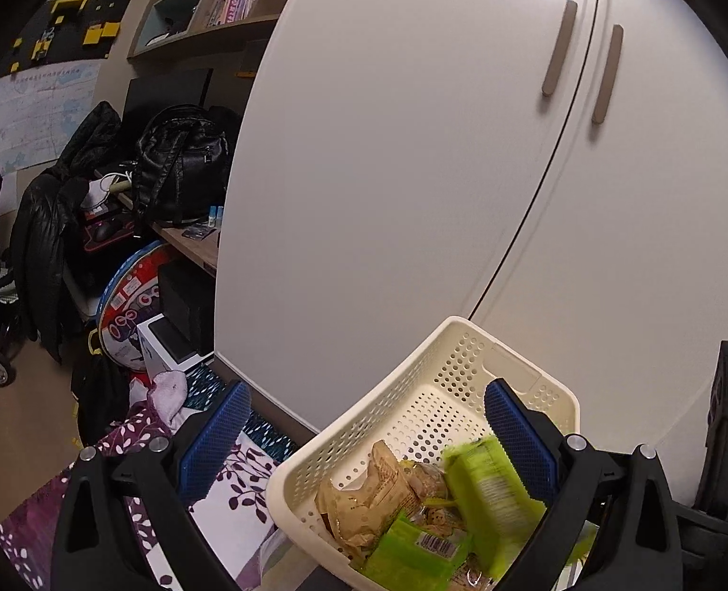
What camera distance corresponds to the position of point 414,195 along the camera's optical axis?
328mm

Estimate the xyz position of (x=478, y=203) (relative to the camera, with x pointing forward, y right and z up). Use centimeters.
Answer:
(29.8, 12.7, 10.3)

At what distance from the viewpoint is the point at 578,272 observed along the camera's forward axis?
10.56 inches

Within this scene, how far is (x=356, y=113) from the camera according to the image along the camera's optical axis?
31.8cm

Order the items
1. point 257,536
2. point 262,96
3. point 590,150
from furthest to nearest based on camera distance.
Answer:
point 257,536 > point 262,96 > point 590,150

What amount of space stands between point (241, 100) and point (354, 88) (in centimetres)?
80.9

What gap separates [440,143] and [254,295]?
1.309ft

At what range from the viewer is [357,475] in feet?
0.770

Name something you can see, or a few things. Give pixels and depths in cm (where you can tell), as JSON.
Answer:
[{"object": "cream basket", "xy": [368, 407], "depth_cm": 19.1}, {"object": "tan wrapper", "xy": [364, 497], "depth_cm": 19.0}, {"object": "white wardrobe", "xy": [416, 179], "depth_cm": 32.0}, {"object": "small green pack", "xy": [416, 554]}]

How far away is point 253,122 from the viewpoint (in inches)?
15.18

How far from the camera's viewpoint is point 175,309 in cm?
65.1

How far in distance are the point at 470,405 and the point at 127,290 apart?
0.878 metres

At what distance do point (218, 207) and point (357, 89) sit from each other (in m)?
0.552

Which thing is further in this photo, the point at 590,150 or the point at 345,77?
the point at 345,77

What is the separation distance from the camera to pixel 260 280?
0.491 metres

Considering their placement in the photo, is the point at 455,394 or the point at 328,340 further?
the point at 328,340

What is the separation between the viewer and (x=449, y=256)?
335 millimetres

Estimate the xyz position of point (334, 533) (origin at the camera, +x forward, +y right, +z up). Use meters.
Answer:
(0.162, -0.022, -0.174)
